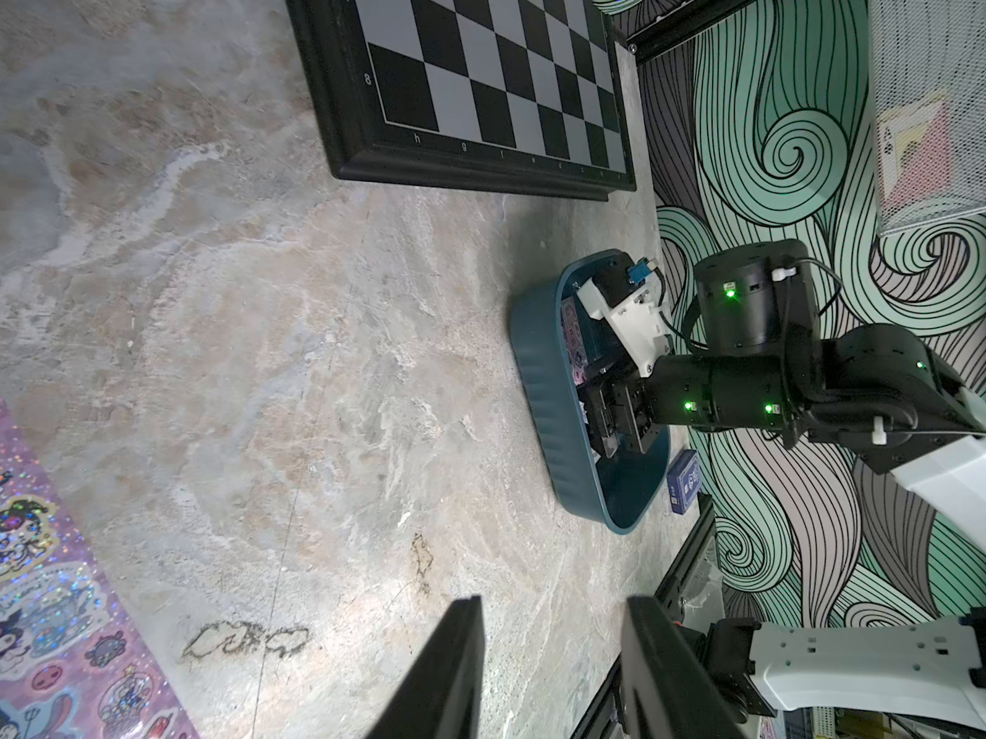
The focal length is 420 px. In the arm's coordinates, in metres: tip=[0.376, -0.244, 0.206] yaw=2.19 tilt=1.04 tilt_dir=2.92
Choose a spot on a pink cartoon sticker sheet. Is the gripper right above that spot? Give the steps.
Pink cartoon sticker sheet: at (65, 675)
Spot straight below the gripper: (259, 518)
Gap right in the image ≈ -0.061 m
Gap up in the image ≈ -0.048 m
Image right, in the arm's axes = (cos(yaw), sin(yaw)) = (cos(2.19), sin(2.19)) = (-0.580, 0.814)
Image up, in the arm's axes = (-sin(yaw), cos(yaw)) = (-0.814, -0.580)
Move = gap right * image right + gap up * image up = -0.061 * (-0.580, 0.814) + (-0.048) * (-0.814, -0.580) = (0.074, -0.022) m
Goal = tip + move = (0.376, -0.244) + (0.074, -0.022) = (0.450, -0.266) m
Distance to move = sqrt(0.074^2 + (-0.022)^2) = 0.077 m
Lined up (within 0.02 m)? 0.077 >= 0.02, so no
